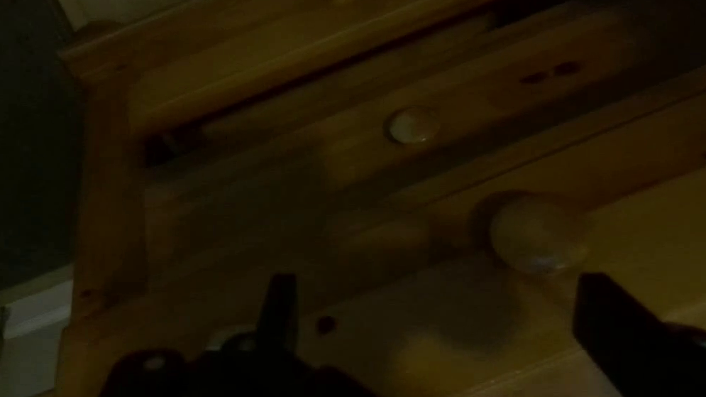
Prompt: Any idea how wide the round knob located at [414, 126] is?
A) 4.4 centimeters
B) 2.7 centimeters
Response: A) 4.4 centimeters

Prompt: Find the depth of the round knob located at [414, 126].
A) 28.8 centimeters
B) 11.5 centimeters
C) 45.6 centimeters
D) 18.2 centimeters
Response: C) 45.6 centimeters

